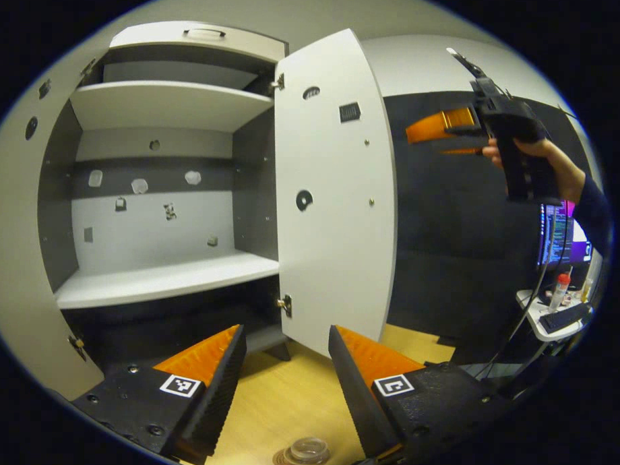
The spot at (236, 249) appears at a camera distance of 62.1 centimetres.
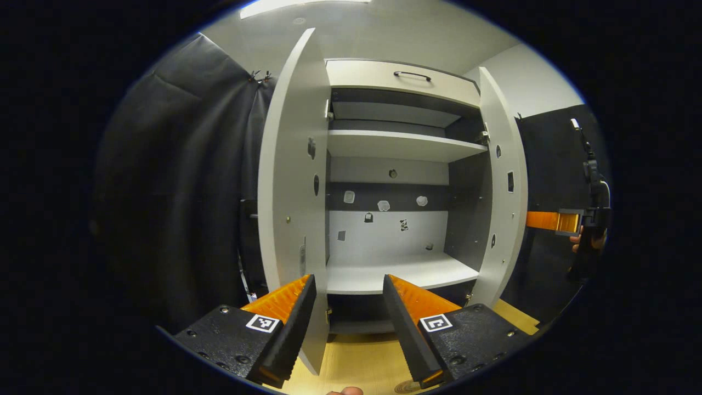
The spot at (230, 220) appears at a camera distance of 60.5 centimetres.
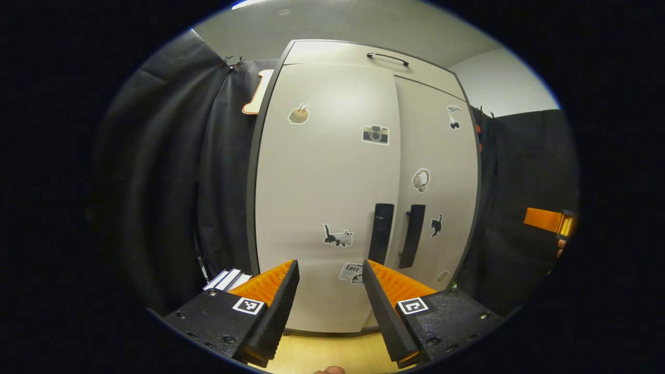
The spot at (330, 123) appears at a camera distance of 26.2 centimetres.
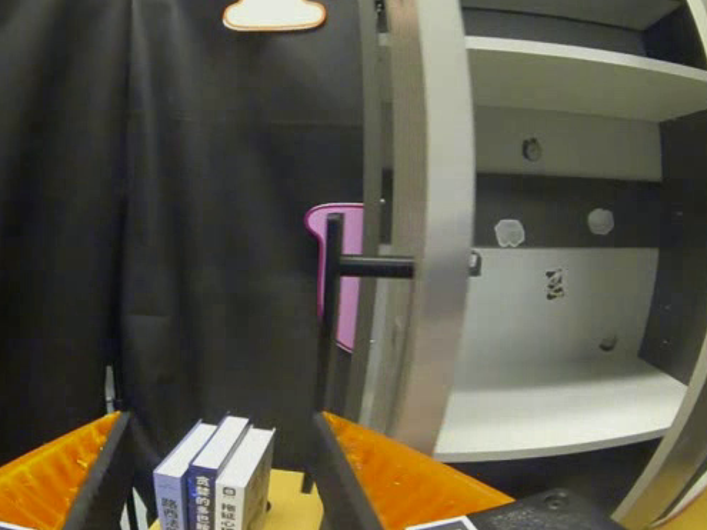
The spot at (174, 72) appears at a camera distance of 67.8 centimetres.
